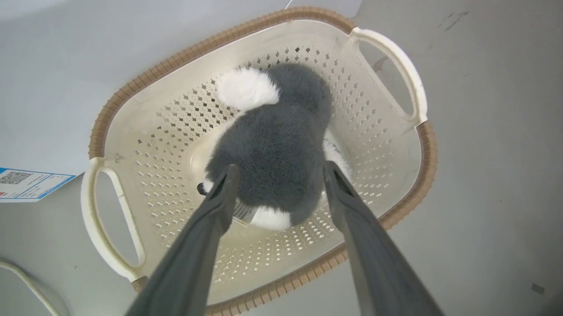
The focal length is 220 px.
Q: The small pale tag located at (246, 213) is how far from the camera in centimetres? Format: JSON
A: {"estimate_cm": 21.0}
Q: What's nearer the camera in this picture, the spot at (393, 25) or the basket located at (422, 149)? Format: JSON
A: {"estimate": "basket located at (422, 149)"}
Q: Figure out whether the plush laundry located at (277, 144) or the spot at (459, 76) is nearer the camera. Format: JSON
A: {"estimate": "plush laundry located at (277, 144)"}
